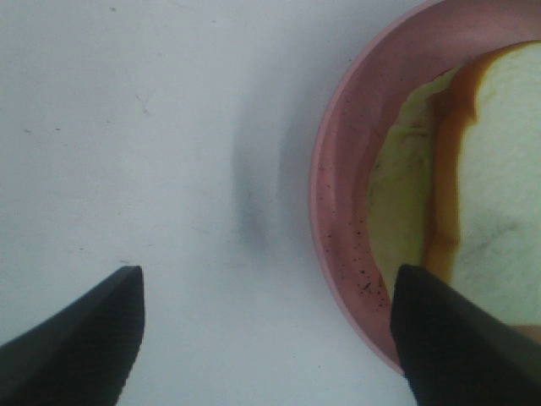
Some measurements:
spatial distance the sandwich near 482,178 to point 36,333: 7.1 inches
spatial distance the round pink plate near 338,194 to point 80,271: 5.7 inches
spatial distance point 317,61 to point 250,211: 3.6 inches
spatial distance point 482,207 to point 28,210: 8.9 inches
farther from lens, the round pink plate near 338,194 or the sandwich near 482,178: the round pink plate
